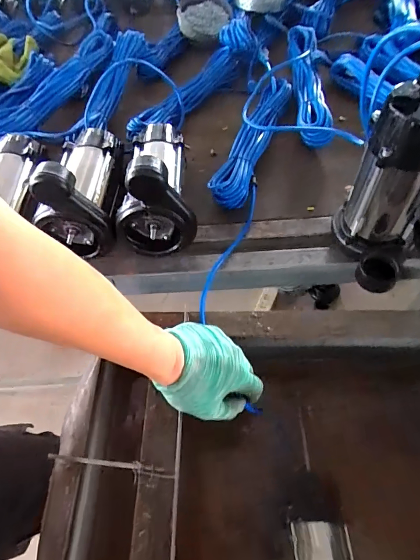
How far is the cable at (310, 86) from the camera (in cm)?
77.7
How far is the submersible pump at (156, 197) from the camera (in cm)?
58.8
